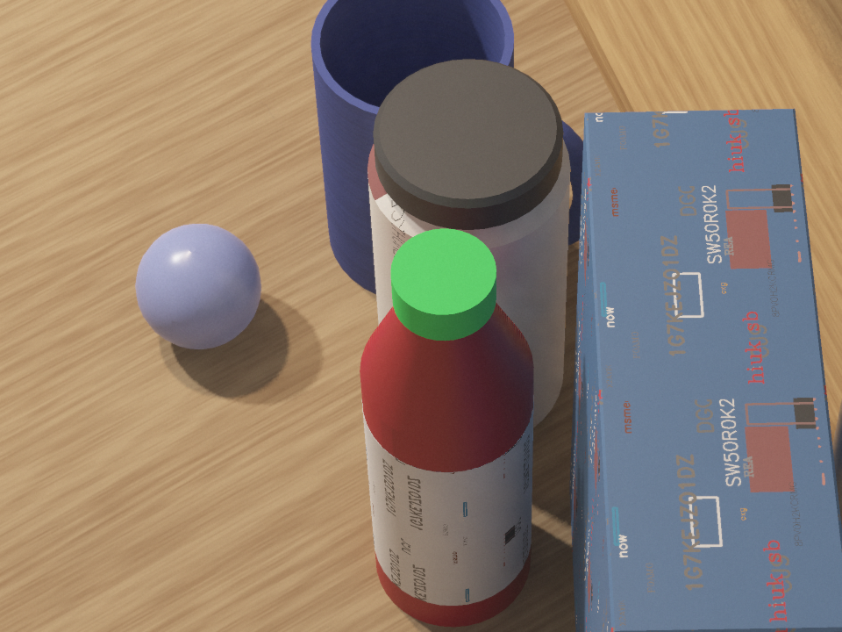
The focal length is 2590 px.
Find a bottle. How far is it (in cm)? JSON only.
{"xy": [449, 435], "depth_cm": 75.8}
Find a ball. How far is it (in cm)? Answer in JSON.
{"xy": [198, 286], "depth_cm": 88.7}
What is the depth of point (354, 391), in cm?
90.9
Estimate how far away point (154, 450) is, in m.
0.897
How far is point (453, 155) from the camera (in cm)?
78.8
